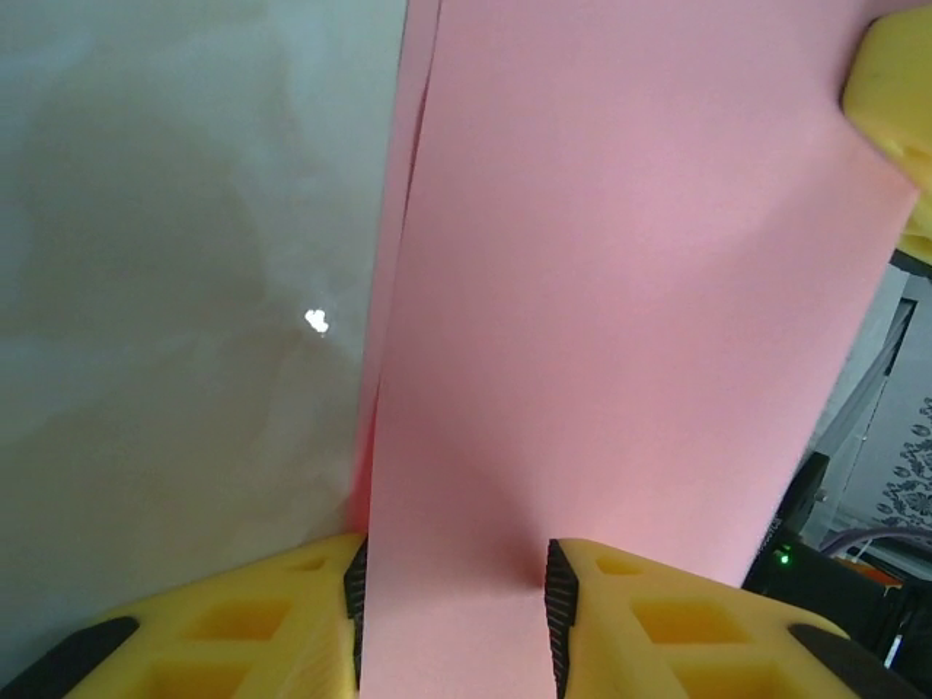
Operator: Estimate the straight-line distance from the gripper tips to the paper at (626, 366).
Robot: approximately 1.9 inches
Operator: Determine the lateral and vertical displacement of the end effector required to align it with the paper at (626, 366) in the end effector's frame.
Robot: right: 1.3 inches and up: 0.8 inches
